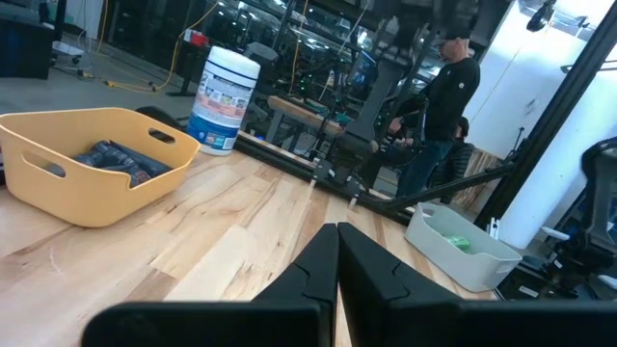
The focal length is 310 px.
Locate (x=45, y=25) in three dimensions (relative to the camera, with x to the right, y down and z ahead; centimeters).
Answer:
(-253.6, -144.8, 296.3)

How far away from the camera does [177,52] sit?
181.70 inches

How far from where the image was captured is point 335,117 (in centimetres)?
213.3

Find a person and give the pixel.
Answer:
(445, 100)

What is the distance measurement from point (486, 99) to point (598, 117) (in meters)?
1.344

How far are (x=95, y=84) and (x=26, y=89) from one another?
0.948 meters

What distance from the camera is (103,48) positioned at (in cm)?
460.9

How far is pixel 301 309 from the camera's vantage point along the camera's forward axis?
0.035 m

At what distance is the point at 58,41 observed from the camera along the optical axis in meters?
3.571

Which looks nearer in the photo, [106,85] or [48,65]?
[48,65]

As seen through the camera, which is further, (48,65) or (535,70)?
(535,70)

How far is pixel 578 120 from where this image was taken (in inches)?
138.59

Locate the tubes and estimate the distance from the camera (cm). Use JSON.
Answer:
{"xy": [120, 160], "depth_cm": 43.1}

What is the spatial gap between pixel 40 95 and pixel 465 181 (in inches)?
134.41

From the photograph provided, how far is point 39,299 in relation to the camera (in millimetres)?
244

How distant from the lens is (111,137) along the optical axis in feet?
1.518

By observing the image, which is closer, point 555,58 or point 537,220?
point 537,220

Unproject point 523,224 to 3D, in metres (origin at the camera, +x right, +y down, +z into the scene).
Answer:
(2.577, 0.576, 3.751)

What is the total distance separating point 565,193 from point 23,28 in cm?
582.4
